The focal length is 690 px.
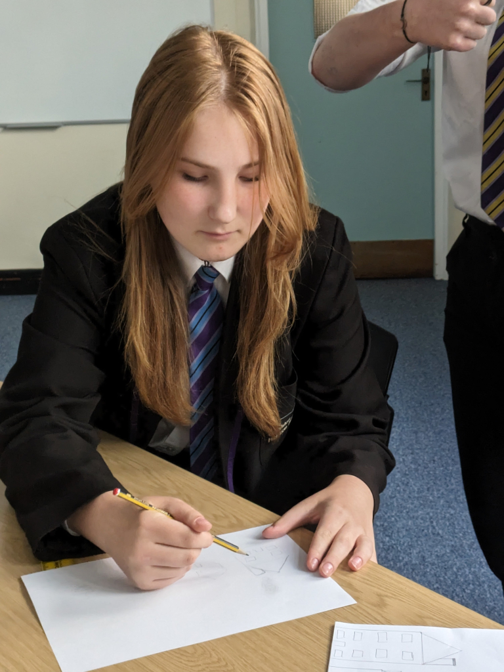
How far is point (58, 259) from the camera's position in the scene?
97 centimetres

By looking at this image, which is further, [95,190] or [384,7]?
[95,190]

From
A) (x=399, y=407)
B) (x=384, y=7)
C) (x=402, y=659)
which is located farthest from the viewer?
(x=399, y=407)

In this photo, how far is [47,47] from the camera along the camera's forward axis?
154 inches

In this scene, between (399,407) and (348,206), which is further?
(348,206)

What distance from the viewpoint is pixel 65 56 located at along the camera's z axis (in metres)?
3.92

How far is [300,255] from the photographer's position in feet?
3.29

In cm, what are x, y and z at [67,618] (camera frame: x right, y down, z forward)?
(-17, 26, 62)

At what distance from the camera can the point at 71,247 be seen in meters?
0.97

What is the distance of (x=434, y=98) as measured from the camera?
399cm

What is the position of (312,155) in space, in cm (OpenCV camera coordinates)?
(37, -109, 417)

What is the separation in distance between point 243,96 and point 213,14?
3.49 metres

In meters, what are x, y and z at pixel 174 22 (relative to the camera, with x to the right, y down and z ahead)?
(-0.44, -1.78, 3.94)

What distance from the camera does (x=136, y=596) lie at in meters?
0.66

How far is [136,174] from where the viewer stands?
34.2 inches

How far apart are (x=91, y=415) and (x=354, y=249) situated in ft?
11.4

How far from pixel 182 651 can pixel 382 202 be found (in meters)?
3.88

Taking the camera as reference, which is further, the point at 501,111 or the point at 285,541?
the point at 501,111

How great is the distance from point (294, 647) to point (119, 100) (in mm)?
3867

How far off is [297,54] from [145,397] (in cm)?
357

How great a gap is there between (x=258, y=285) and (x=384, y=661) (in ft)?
1.73

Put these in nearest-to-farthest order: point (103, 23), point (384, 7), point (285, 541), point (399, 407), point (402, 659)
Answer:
point (402, 659) → point (285, 541) → point (384, 7) → point (399, 407) → point (103, 23)

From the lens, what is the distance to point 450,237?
13.5ft
